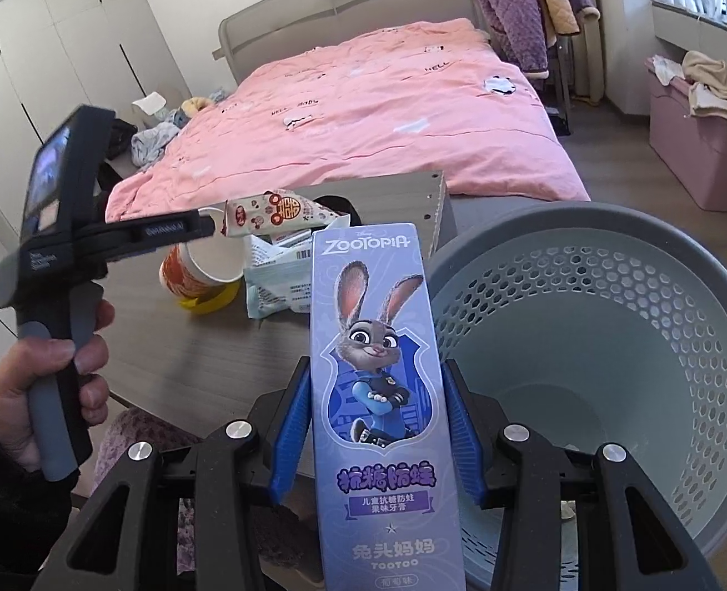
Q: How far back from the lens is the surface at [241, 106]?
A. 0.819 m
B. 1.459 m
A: B. 1.459 m
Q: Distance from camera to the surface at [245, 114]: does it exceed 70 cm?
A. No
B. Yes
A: B. Yes
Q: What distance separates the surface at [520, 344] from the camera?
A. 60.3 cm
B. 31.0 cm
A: B. 31.0 cm
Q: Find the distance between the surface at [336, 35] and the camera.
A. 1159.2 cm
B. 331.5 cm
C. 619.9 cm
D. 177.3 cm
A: D. 177.3 cm
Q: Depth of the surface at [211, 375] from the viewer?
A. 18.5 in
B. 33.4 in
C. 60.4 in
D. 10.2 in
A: D. 10.2 in
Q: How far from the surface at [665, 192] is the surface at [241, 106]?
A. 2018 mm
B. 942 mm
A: A. 2018 mm
